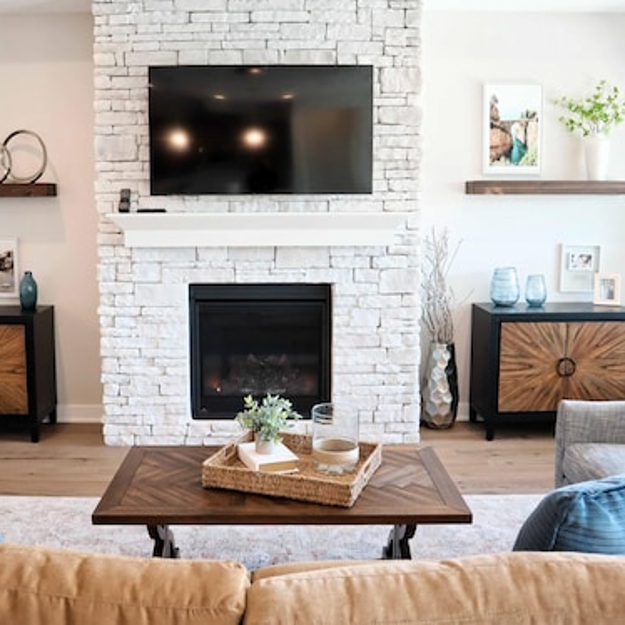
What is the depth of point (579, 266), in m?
4.512
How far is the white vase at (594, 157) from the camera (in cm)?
432.8
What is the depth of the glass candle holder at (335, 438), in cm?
240.6
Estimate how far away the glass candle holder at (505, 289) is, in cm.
428.5
